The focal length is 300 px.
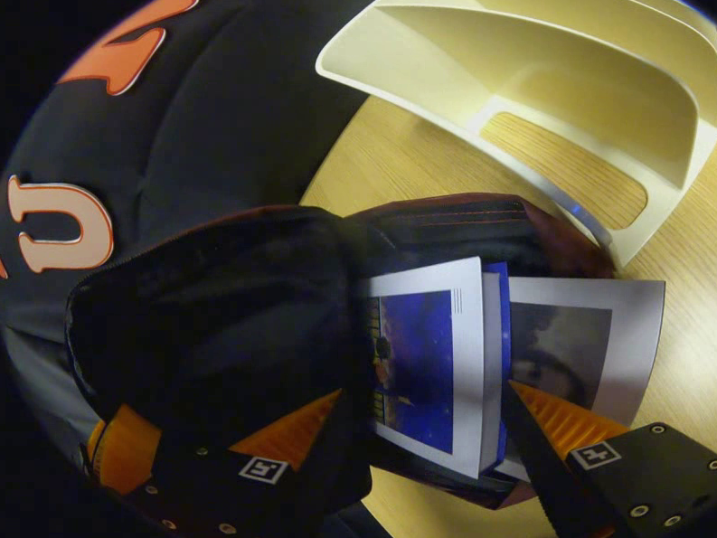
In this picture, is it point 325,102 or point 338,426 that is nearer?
point 338,426

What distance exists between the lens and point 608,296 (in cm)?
10.0

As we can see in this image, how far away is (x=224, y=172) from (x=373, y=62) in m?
0.345

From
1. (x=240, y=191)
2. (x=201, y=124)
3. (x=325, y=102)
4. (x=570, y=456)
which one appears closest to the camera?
(x=570, y=456)

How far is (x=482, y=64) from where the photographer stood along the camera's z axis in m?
0.191

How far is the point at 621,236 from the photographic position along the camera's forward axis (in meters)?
0.139

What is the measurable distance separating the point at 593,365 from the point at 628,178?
0.160m

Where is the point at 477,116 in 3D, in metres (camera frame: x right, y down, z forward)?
(0.112, -0.177, 0.236)

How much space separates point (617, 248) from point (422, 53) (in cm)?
23.7

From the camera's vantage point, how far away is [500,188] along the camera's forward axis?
22.9 cm

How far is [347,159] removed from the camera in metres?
0.452

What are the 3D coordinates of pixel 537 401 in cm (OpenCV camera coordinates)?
(7.6, 6.8, 9.7)

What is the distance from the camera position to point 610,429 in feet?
0.194

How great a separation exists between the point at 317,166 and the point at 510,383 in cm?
53.1

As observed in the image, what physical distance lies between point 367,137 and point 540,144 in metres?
0.291

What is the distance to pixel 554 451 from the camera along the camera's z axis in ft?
0.199

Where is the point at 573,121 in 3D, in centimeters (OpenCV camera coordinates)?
(17.3, -14.6, 16.3)

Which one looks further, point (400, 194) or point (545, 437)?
point (400, 194)

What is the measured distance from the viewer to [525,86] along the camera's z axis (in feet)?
0.629

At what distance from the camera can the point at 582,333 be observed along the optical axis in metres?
0.109

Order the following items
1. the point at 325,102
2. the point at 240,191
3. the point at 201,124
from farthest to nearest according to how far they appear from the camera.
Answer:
the point at 240,191 > the point at 325,102 > the point at 201,124

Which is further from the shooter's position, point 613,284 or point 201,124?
point 201,124

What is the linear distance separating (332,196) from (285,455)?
0.437 m
